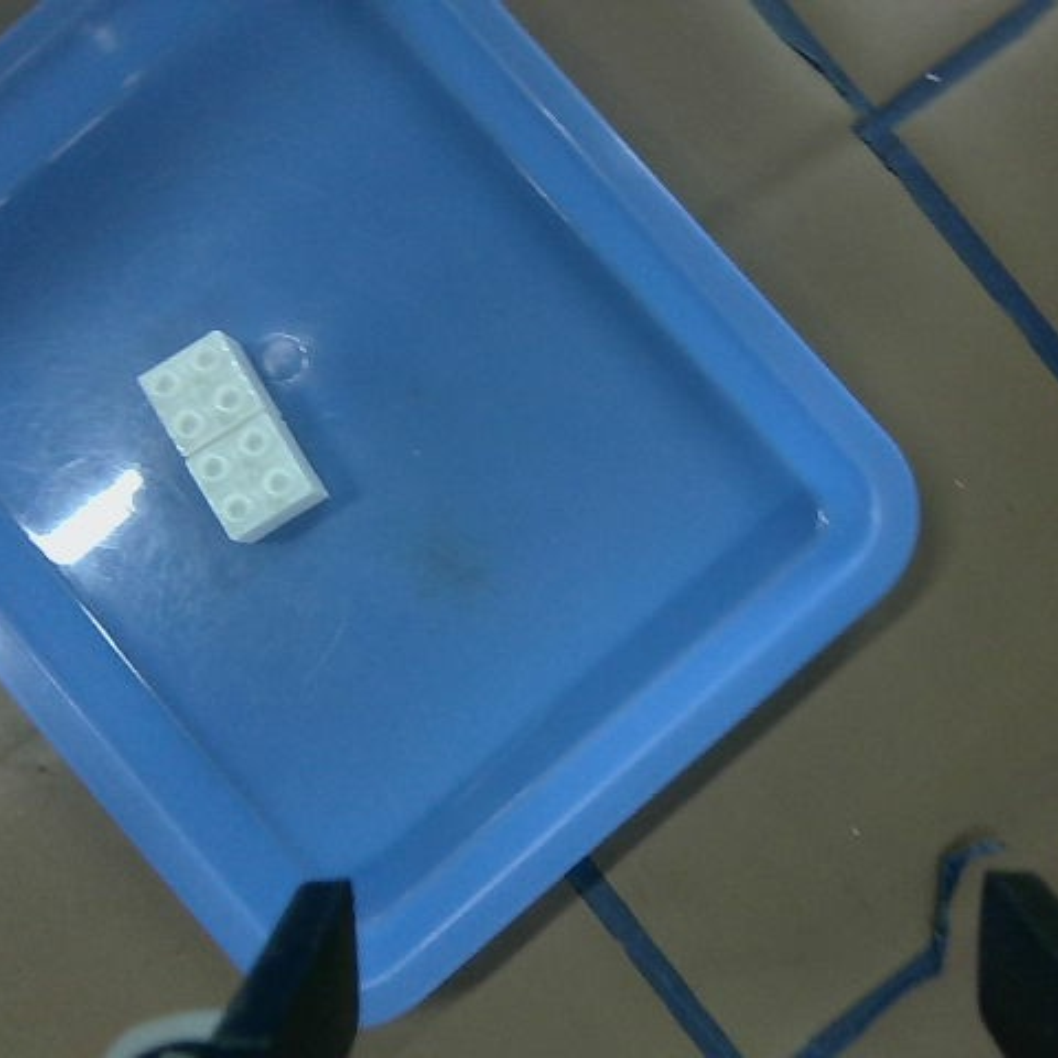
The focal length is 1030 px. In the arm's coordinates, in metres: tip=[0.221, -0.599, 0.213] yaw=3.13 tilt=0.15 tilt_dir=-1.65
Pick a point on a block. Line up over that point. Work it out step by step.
Block: pixel (256, 479)
Spot straight below the gripper: (616, 715)
Gap right in the picture ≈ -0.127 m
Gap up in the picture ≈ 0.087 m
Picture right, in the arm's axes = (cos(yaw), sin(yaw)) = (cos(3.13), sin(3.13)) = (-1.000, 0.012)
Picture up, in the arm's axes = (-sin(yaw), cos(yaw)) = (-0.012, -1.000)
Move = gap right × picture right + gap up × picture up = -0.127 × (-1.000, 0.012) + 0.087 × (-0.012, -1.000) = (0.126, -0.089) m
Goal = tip + move = (0.221, -0.599) + (0.126, -0.089) = (0.347, -0.688) m
Length of the move = √(0.126² + (-0.089)²) = 0.154 m
Lined up to begin with (within 0.02 m)? 0.154 ≥ 0.02, so no
